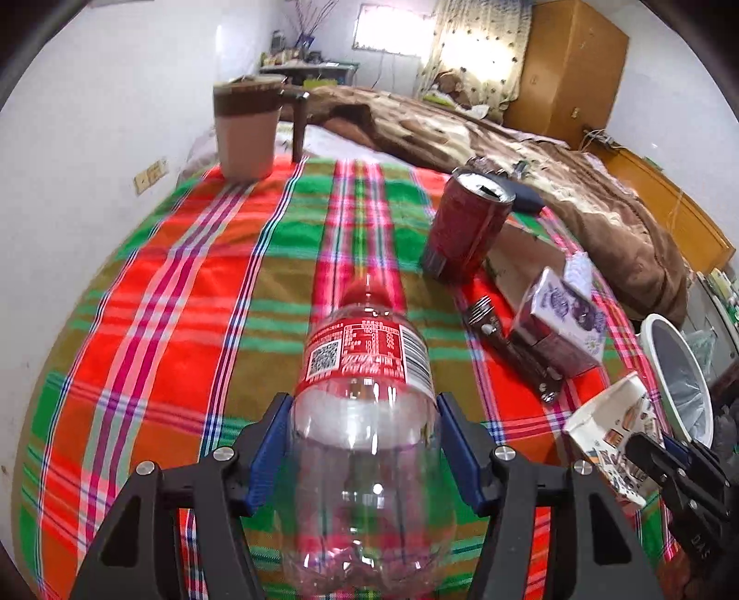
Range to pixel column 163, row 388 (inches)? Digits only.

5.3

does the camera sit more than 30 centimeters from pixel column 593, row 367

No

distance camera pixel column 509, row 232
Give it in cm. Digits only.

22.0

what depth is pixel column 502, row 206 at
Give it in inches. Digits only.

6.5

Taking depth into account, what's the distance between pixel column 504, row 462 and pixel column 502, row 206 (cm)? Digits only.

16.3

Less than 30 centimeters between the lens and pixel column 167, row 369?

Yes

